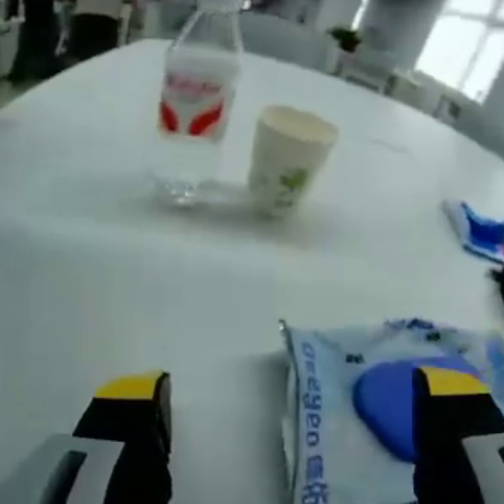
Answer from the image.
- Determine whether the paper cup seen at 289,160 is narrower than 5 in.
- Yep.
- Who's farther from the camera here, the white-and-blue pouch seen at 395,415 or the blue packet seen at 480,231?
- The blue packet.
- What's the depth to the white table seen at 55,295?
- Around 5.8 in.
